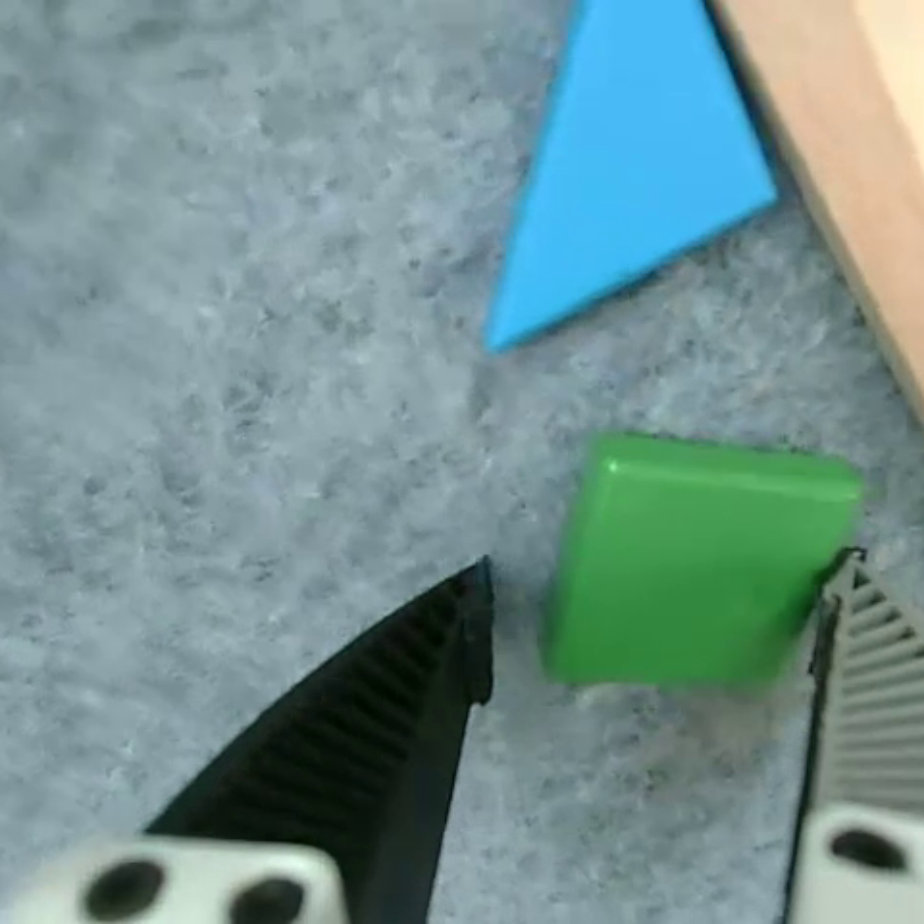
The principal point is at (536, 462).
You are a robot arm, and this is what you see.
Where would the small blue triangle be in the camera's coordinate system (x forward, y right, z up)? Give x, y, z in cm. [8.5, 1.1, 2.9]
Where is the green square located with respect to the camera? Answer as x, y, z in cm, with axes x forward, y right, z up. [11.0, 2.1, -1.1]
